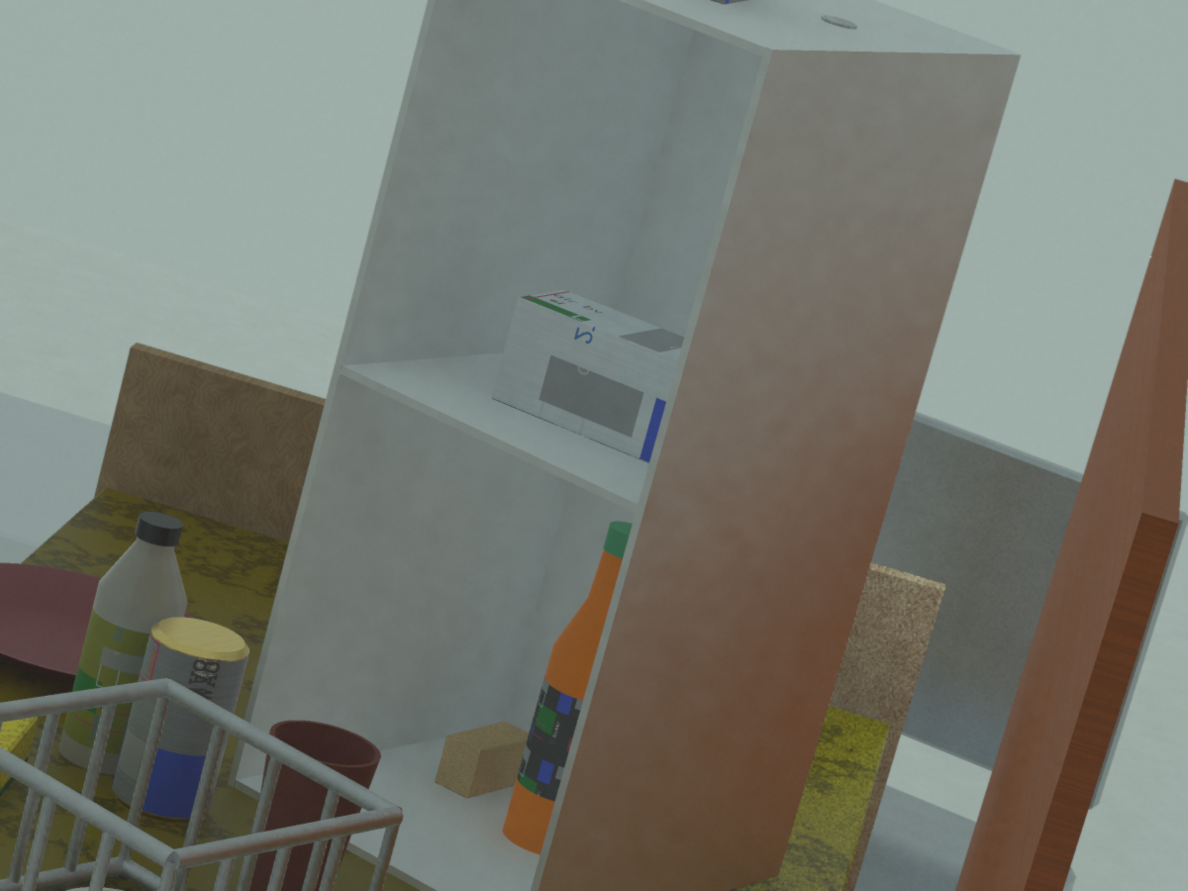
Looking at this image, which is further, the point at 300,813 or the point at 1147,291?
the point at 1147,291

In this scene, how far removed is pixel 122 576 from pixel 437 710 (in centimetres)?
32.0

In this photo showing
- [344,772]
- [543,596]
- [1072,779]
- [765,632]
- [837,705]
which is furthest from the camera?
[837,705]

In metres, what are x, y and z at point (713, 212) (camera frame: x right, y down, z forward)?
(0.084, -0.164, 2.908)

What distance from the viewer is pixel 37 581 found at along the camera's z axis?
120.00 inches

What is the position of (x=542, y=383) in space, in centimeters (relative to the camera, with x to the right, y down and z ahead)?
(-3.4, -4.1, 272.2)

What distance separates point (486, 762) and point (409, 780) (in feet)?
0.182

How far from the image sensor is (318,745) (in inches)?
103.84

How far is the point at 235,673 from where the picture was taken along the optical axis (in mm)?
2695

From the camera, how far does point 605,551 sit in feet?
9.132

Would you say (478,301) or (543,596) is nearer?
(478,301)

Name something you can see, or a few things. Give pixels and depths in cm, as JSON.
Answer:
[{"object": "coin", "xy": [839, 22], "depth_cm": 267.3}, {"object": "box", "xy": [481, 759], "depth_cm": 287.7}]

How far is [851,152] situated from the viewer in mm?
2629

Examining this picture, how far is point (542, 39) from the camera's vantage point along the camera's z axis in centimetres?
276.7

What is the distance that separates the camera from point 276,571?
3.270m

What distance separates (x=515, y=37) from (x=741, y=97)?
0.705 feet

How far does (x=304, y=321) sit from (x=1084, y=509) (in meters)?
4.480

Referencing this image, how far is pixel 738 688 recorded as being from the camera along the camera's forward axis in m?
2.768
